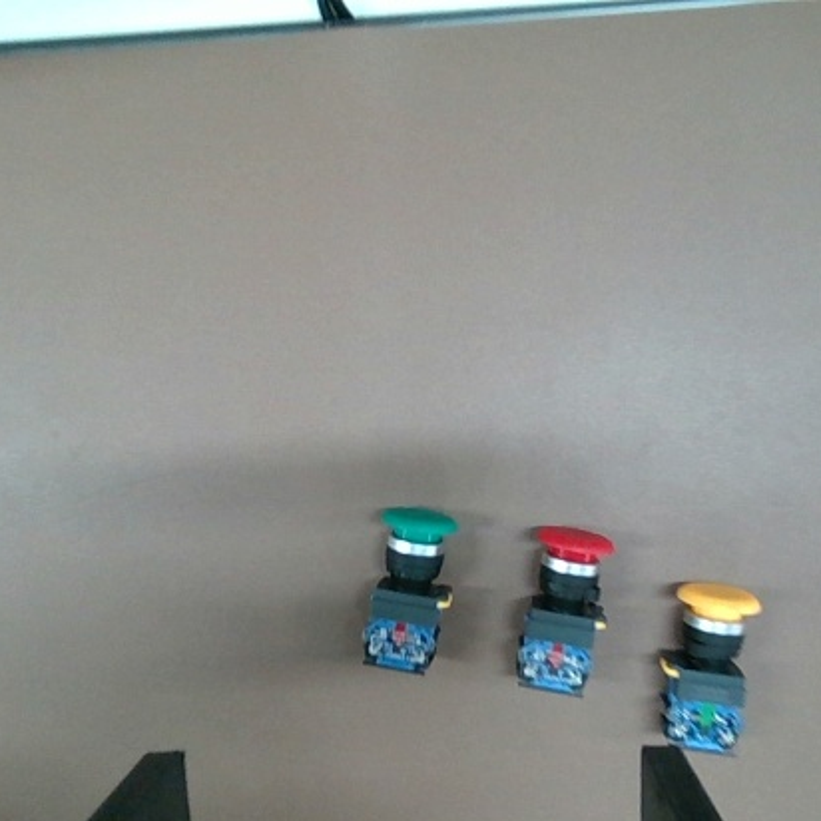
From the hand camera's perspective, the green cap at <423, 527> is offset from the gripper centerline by 13mm up.
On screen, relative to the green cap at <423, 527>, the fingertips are lower.
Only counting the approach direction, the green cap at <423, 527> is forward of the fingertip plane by 211mm.
